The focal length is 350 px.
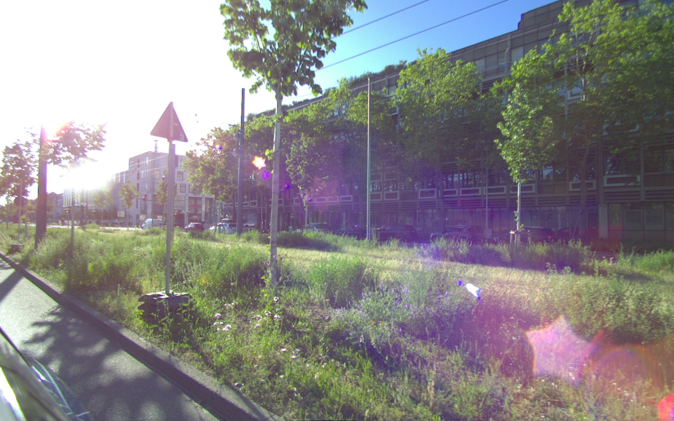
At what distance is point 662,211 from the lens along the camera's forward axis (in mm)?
26275

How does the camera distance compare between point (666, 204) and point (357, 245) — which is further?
point (666, 204)

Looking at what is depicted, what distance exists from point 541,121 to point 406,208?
104ft

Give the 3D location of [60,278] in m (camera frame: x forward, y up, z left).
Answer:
(7.70, -1.47, 5.97)

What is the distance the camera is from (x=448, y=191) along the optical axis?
128 feet

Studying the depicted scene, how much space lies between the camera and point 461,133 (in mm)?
30581

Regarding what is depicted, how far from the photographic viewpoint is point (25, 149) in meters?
18.7

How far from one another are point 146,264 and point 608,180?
3357 cm

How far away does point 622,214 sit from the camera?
27.8m

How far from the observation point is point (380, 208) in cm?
4638

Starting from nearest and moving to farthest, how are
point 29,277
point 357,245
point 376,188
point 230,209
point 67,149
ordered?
point 29,277 → point 67,149 → point 357,245 → point 376,188 → point 230,209

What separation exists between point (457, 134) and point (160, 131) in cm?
3232

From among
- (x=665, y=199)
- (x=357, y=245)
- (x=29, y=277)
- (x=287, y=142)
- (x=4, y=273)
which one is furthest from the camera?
(x=287, y=142)

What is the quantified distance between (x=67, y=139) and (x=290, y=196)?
164 ft

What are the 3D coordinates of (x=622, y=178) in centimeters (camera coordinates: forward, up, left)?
(2780, 237, -2305)

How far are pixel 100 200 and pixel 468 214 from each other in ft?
160

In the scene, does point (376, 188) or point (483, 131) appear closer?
point (483, 131)

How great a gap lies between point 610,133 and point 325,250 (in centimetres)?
2247

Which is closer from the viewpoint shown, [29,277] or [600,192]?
[29,277]

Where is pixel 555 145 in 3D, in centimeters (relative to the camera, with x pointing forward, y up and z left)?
(1196, 214, -765)

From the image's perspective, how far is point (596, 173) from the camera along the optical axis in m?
31.2

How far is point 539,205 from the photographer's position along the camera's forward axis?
32973 mm

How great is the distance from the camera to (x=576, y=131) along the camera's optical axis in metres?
21.9
